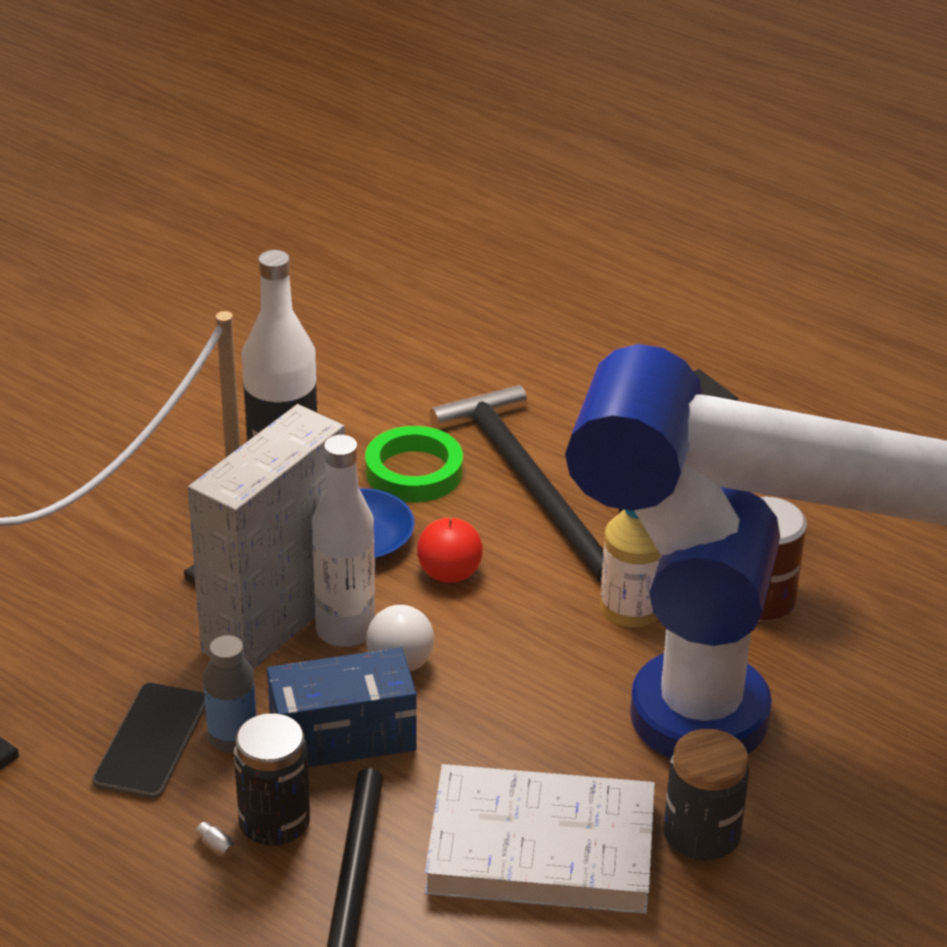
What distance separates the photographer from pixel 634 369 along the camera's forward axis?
193.6cm

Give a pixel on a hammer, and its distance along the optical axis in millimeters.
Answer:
[522, 464], 2417 millimeters

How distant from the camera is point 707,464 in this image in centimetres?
194.5

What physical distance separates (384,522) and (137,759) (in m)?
0.422

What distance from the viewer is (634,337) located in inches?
104.53

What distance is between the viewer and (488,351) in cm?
262.7

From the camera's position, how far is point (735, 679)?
207.2 cm

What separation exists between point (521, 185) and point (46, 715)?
1.115m

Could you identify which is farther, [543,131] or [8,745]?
[543,131]

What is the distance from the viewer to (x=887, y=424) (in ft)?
8.282

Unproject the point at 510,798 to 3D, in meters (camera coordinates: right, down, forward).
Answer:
(0.034, 0.296, 2.017)

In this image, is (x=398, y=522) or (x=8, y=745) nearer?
(x=8, y=745)

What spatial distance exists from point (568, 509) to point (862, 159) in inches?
35.53

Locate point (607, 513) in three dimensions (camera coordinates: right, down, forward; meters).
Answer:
(0.145, 0.043, 2.389)

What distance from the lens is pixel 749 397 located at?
2.562 metres

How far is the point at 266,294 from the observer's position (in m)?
2.236

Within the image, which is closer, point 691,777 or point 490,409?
point 691,777

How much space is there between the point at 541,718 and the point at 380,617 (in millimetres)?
185

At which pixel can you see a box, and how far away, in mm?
[348,705], 2045 mm
